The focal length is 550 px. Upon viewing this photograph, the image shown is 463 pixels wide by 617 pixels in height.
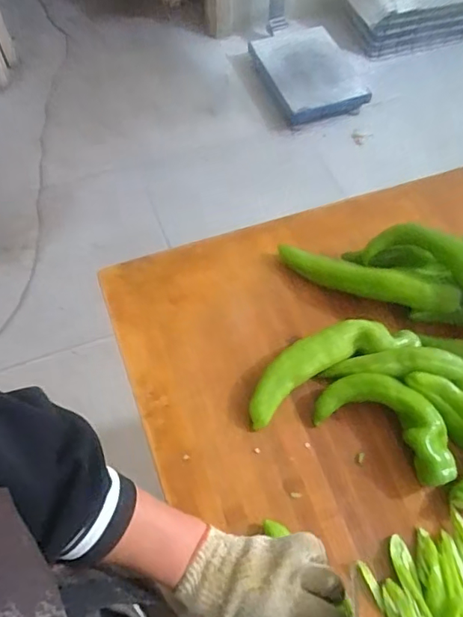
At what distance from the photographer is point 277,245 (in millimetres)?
685

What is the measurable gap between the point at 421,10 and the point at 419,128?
467mm

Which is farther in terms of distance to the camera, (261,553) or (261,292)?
(261,292)

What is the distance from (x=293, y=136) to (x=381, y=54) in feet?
1.871

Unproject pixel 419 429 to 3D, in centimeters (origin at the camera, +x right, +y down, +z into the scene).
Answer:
(18.4, 11.9, 52.9)

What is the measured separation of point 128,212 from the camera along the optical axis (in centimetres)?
182.7

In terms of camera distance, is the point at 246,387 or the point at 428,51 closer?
the point at 246,387

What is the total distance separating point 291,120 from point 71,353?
111.5 cm

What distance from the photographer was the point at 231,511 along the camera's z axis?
528mm

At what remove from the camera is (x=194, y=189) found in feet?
6.418

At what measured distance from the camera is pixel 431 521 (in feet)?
1.718

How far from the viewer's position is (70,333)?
1539 mm

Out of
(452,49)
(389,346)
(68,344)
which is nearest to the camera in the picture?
(389,346)

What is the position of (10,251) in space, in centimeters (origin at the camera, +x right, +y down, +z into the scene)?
(-67.7, -17.4, 169.1)

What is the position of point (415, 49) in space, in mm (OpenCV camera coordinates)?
(719, -1010, 2178)

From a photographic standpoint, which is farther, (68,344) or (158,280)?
(68,344)

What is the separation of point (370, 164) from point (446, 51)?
2.062 ft

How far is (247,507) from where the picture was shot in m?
0.530

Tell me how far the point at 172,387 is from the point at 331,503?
20.6 centimetres

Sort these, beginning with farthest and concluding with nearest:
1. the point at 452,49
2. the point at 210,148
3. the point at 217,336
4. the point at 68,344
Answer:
the point at 452,49 → the point at 210,148 → the point at 68,344 → the point at 217,336

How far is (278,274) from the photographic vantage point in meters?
0.671

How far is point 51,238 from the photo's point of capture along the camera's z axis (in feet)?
5.704

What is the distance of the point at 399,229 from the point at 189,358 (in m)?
0.275
